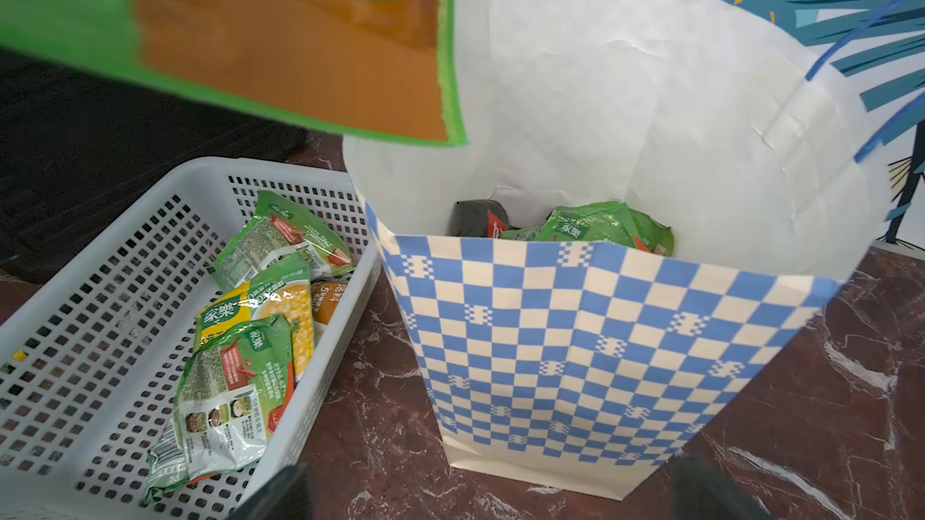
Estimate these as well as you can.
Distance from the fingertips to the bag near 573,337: 0.083 meters.
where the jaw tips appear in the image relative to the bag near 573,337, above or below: Below.
